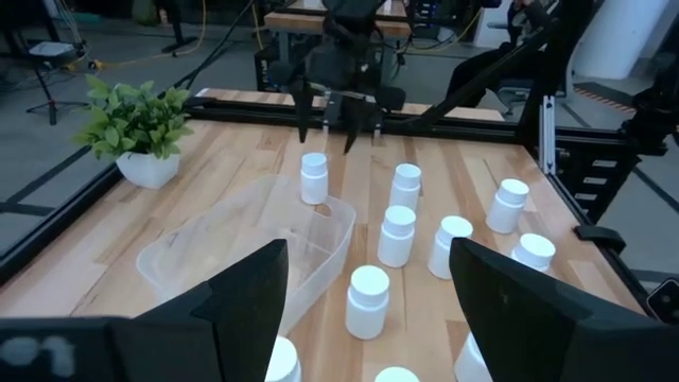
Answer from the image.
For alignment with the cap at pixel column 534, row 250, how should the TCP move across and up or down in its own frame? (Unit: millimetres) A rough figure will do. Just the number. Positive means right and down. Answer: [192, 124]
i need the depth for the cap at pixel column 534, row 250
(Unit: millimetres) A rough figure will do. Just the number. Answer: 361
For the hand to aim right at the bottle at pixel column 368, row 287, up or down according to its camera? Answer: down
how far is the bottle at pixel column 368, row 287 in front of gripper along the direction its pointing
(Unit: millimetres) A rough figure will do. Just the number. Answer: 170
